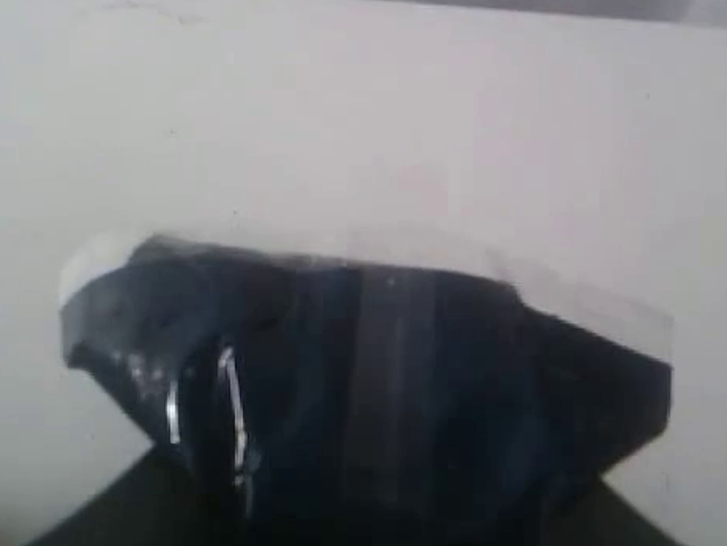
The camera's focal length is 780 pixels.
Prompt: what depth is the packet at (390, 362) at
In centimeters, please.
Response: 8.5

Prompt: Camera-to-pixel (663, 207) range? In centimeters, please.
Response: 47.1

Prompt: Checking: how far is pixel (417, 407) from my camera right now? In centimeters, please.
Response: 8.2

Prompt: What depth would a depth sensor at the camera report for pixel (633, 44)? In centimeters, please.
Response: 54.0

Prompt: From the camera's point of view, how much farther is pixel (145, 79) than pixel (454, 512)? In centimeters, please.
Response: 45.0

